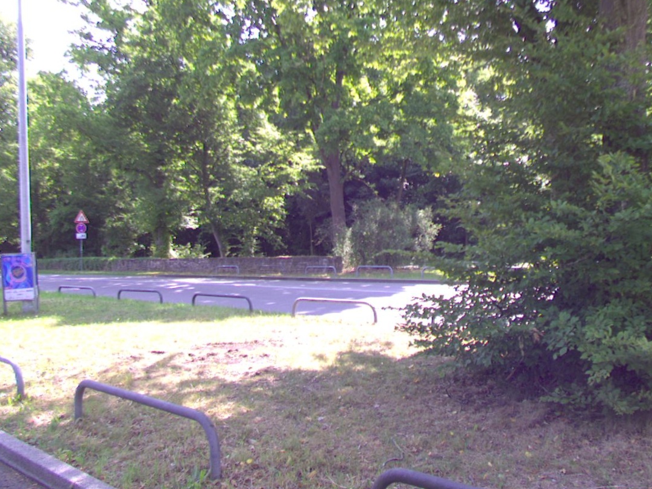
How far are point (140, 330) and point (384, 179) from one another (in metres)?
36.4

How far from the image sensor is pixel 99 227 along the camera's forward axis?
4826 centimetres

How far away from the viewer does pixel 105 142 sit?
3543cm

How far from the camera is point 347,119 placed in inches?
951

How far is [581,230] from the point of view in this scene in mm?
3749

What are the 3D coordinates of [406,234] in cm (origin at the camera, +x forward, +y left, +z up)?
(2415, -326, 40)

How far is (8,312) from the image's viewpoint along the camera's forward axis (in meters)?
12.4

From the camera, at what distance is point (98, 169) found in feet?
124

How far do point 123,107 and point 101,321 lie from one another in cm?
2087

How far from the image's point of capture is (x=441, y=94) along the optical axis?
5.30 metres

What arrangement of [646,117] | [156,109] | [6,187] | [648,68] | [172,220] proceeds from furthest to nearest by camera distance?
[6,187] > [172,220] > [156,109] > [646,117] > [648,68]

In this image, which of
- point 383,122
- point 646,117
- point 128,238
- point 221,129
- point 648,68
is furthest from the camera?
point 128,238

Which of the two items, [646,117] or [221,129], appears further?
[221,129]

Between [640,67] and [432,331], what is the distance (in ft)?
15.2

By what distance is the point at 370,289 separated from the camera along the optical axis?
18048 mm

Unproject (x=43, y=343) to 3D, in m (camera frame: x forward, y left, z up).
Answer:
(8.67, 3.92, -1.35)

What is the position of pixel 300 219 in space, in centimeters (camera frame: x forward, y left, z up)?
(4796, 193, 194)

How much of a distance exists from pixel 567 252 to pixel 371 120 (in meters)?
20.1

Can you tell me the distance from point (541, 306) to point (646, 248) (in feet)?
5.07

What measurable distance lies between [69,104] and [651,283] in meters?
35.6

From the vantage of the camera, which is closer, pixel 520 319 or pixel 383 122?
pixel 520 319

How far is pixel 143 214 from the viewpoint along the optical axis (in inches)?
1505

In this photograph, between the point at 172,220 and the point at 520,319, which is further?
the point at 172,220
